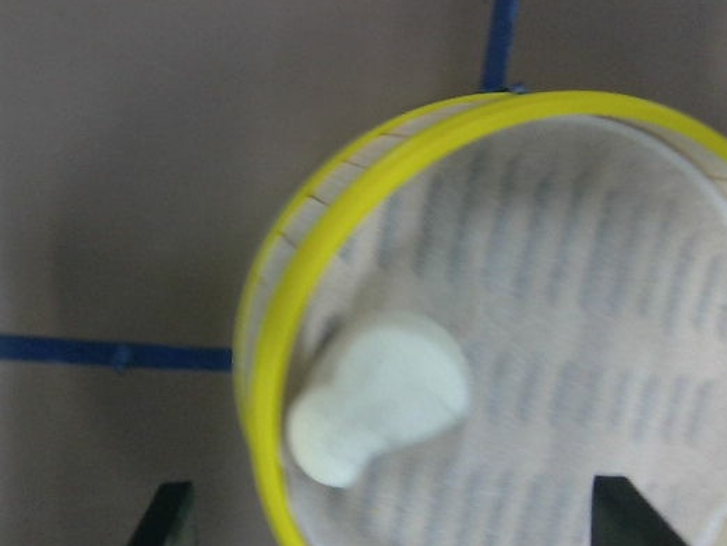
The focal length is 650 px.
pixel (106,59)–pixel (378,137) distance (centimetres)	10.2
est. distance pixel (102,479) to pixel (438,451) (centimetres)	13.7
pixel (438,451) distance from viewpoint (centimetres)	25.9
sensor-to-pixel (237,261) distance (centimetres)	25.4
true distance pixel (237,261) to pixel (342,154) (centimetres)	5.9
